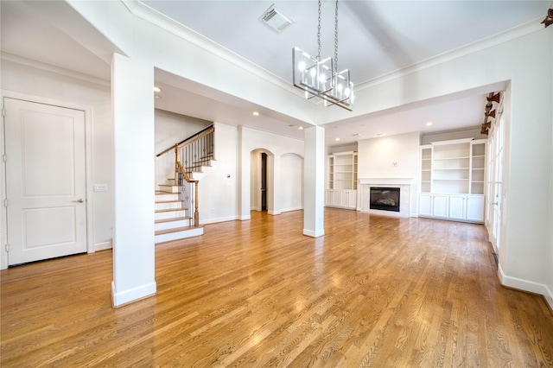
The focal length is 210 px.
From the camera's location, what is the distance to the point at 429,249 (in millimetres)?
3900

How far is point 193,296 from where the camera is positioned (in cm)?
228

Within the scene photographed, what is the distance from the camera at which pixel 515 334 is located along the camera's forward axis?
1.73 meters

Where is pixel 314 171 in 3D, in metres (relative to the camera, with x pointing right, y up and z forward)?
(0.83, 0.28, 4.59)

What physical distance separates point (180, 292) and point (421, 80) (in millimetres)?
4375

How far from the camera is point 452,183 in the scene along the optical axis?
23.1ft

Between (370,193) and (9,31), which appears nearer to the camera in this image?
(9,31)

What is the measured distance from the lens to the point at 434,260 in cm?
335

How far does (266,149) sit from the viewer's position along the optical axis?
7.43 m

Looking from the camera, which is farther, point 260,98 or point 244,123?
point 244,123

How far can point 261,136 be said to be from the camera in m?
7.23

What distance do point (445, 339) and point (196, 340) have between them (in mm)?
2007

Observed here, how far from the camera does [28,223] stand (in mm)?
3092

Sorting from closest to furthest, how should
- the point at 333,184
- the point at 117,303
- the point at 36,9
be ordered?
the point at 36,9, the point at 117,303, the point at 333,184

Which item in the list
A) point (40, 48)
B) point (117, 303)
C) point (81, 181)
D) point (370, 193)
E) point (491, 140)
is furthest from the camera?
point (370, 193)

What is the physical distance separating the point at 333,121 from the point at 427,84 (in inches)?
63.4

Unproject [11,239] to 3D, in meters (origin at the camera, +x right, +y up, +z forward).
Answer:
(-3.82, -0.80, 2.98)

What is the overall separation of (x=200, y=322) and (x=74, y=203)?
10.6 feet

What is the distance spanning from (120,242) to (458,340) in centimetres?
315

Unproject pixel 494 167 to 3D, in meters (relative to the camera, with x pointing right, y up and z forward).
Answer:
(4.50, 0.35, 4.27)

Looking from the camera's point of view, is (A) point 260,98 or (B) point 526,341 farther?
(A) point 260,98

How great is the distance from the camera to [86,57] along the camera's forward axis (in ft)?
9.50

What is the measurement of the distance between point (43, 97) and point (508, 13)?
20.1 feet
